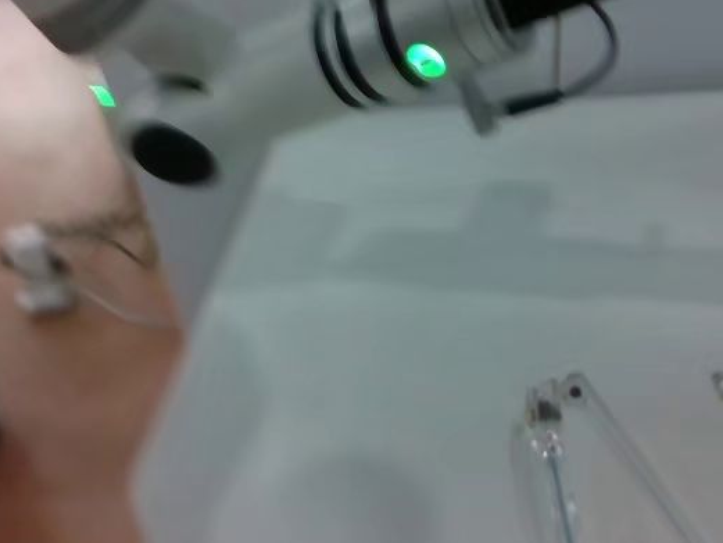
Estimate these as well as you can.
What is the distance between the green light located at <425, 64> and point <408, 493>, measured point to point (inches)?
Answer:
Measured point to point, the green light located at <425, 64> and point <408, 493> are 7.2 inches apart.
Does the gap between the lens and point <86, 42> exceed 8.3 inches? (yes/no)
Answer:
yes
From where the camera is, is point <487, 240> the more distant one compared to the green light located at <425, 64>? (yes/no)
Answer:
yes
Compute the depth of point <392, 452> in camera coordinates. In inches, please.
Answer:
In this image, the depth of point <392, 452> is roughly 15.2 inches.
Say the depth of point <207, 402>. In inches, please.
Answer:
The depth of point <207, 402> is 16.7 inches.
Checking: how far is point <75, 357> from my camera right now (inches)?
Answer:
The distance between the camera and point <75, 357> comes out to 62.9 inches.
